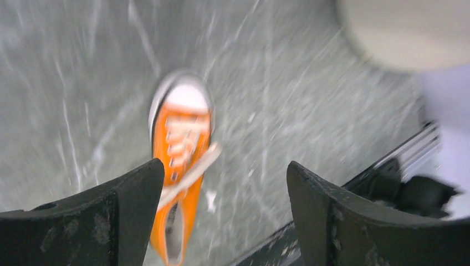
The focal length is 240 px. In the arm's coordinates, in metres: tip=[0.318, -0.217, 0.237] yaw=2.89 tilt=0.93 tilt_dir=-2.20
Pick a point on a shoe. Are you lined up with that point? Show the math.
Shoe: at (180, 144)
Going straight down, the gripper lands at: (170, 142)
Error right in the picture ≈ 0.013 m
Error up in the picture ≈ -0.003 m
Picture right, in the arm's axes = (cos(yaw), sin(yaw)) = (cos(2.89), sin(2.89)) = (-0.969, 0.249)
Picture up, in the arm's axes = (-sin(yaw), cos(yaw)) = (-0.249, -0.969)
Move = error right × picture right + error up × picture up = 0.013 × (-0.969, 0.249) + (-0.003) × (-0.249, -0.969) = (-0.012, 0.006) m
Target = tip + move = (0.318, -0.217) + (-0.012, 0.006) = (0.306, -0.211) m
Distance to move = √((-0.012)² + 0.006²) = 0.013 m
Lined up (within 0.02 m)? 0.013 < 0.02, so yes
